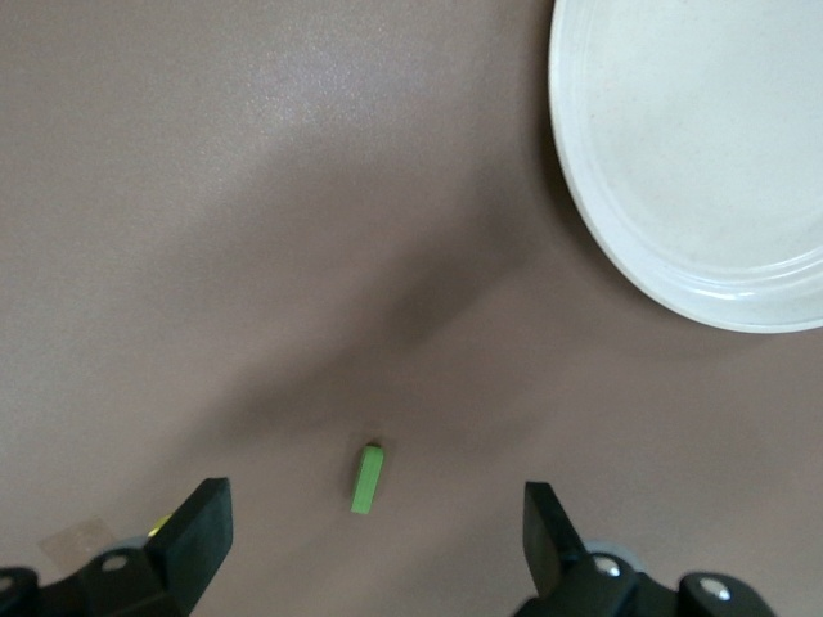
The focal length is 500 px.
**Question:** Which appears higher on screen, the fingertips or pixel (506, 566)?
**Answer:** The fingertips

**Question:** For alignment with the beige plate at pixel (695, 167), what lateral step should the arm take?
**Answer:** Right 4.7 inches

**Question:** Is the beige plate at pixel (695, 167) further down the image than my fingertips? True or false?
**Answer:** False

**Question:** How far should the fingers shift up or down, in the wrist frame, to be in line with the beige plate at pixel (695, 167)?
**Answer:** Up 4.4 inches

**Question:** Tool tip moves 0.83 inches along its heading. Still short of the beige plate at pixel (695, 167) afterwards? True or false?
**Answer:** True

